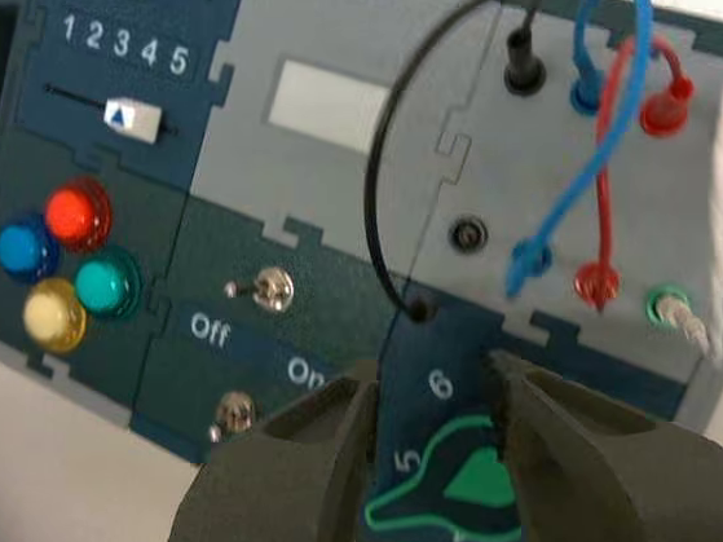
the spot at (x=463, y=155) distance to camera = 19 cm
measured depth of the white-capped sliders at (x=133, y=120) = 22 cm
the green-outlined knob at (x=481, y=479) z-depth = 17 cm
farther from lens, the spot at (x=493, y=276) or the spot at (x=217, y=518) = the spot at (x=493, y=276)
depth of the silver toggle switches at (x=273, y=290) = 21 cm
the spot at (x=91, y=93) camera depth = 24 cm
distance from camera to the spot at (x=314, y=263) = 21 cm
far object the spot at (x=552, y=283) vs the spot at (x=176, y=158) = the spot at (x=176, y=158)
